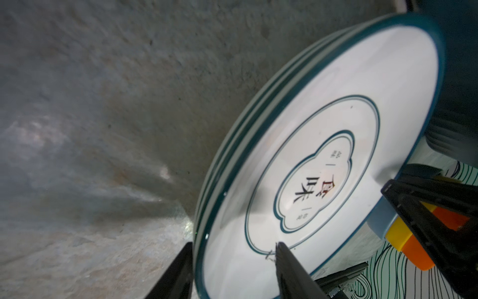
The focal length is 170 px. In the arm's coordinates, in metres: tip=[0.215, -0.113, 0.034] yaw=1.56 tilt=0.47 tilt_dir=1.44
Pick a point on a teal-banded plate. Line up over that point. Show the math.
Teal-banded plate: at (326, 133)
Spot straight below the gripper: (228, 240)
Offset right in the picture ≈ 0.070 m
Offset up in the picture ≈ 0.049 m
Picture right, in the arm's axes = (cos(yaw), sin(yaw)) = (cos(1.56), sin(1.56)) = (0.011, 1.000)
Picture up, in the arm's axes = (-sin(yaw), cos(yaw)) = (-1.000, 0.011)
Move = offset right × picture right + offset up × picture up = 0.070 × (0.011, 1.000) + 0.049 × (-1.000, 0.011) = (-0.048, 0.071) m
New position = tip + move = (0.215, -0.113) + (-0.048, 0.071) = (0.167, -0.042) m
Distance to move = √((-0.048)² + 0.071²) = 0.086 m
Lined up to begin with (within 0.02 m)? 0.086 ≥ 0.02, so no
